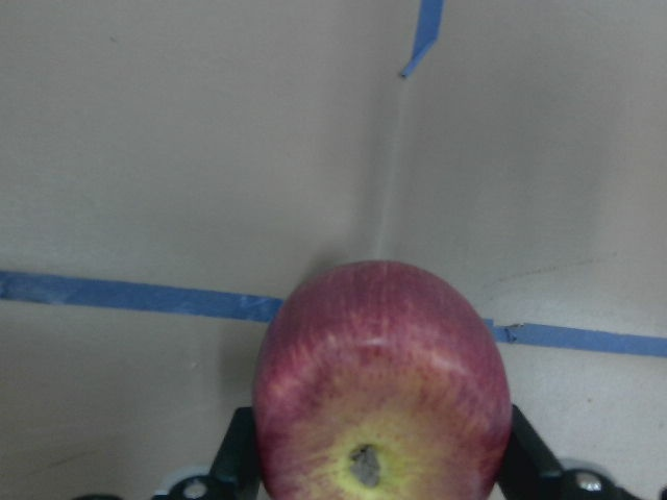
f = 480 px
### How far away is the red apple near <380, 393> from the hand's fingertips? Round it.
3 cm away.

